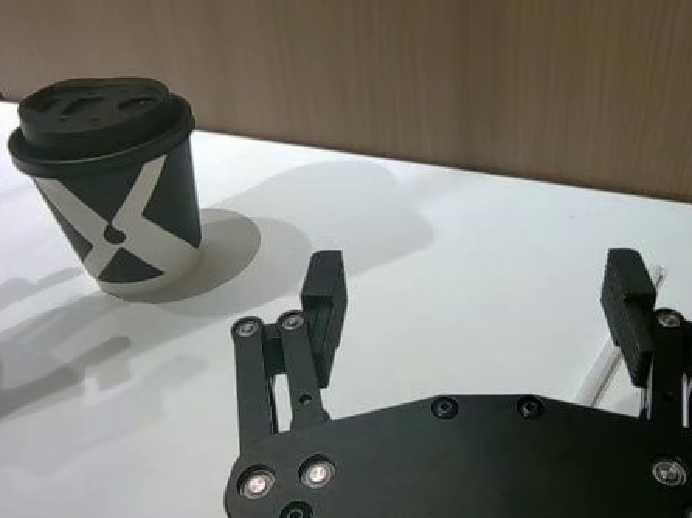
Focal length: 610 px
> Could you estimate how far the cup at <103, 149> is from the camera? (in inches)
11.7 in
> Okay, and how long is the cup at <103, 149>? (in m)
0.121 m
